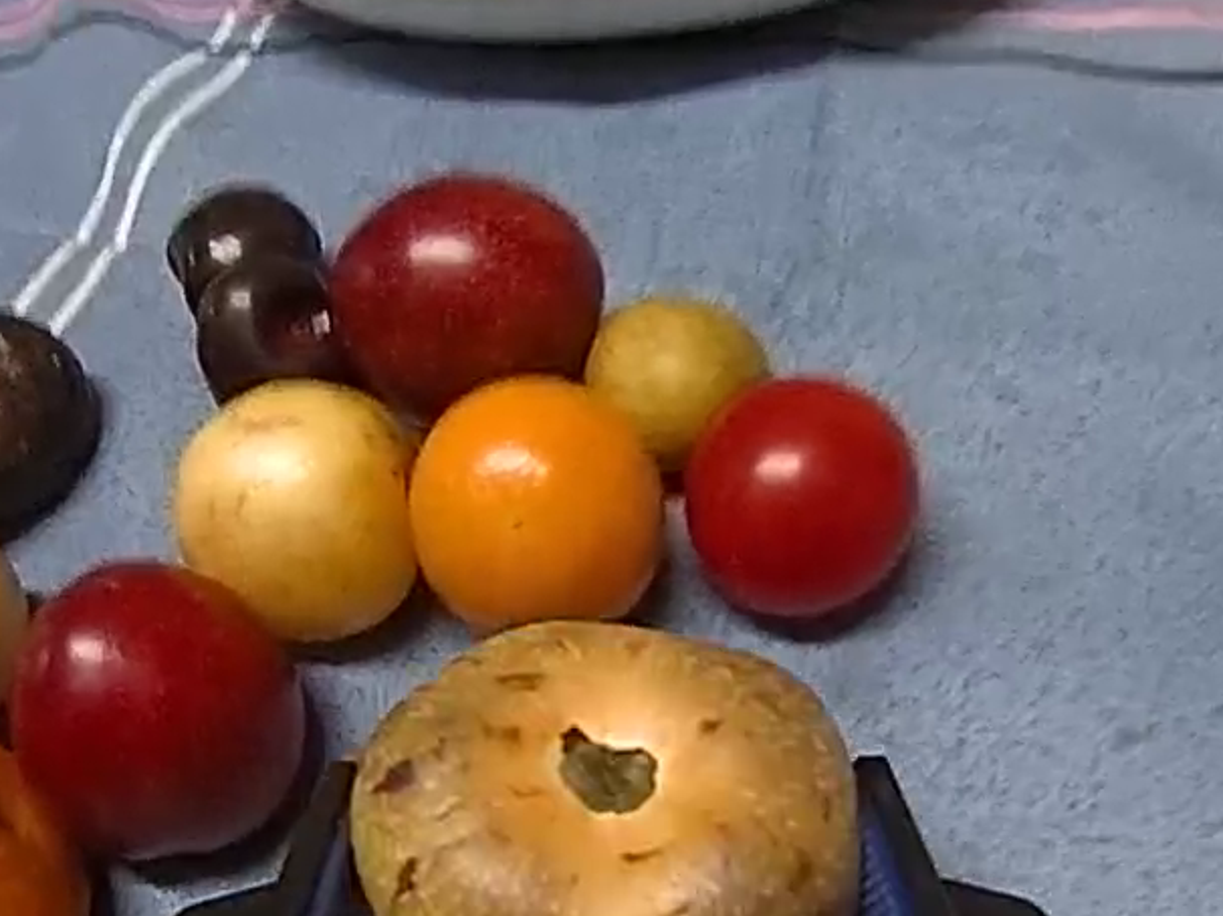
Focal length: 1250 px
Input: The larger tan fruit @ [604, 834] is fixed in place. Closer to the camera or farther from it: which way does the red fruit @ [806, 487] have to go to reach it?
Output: closer
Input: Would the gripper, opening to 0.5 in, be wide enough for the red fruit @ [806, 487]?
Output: no
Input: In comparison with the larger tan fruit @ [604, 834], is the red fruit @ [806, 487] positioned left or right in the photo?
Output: right
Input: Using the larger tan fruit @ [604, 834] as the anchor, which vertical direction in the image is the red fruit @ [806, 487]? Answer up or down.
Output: up
